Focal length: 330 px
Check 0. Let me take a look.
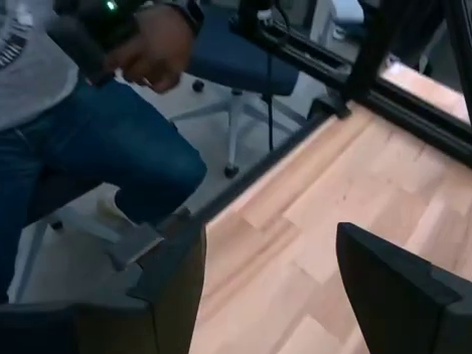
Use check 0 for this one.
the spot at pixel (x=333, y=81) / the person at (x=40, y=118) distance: 56.4 cm
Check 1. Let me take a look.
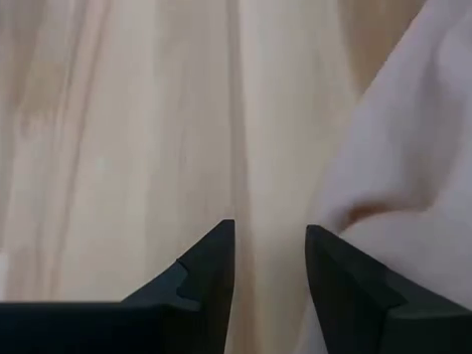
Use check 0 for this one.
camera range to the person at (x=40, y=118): 65.5 cm
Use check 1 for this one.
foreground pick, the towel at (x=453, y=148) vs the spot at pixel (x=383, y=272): the spot at pixel (x=383, y=272)
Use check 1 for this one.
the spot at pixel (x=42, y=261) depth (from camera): 13.1 cm
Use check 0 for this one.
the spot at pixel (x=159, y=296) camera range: 6.4 cm
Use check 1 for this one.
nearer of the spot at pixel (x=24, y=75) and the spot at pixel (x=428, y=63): the spot at pixel (x=428, y=63)
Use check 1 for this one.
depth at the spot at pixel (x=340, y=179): 11.9 cm
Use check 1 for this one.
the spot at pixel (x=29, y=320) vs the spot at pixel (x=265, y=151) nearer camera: the spot at pixel (x=29, y=320)
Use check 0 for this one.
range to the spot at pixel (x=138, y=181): 76.3 cm
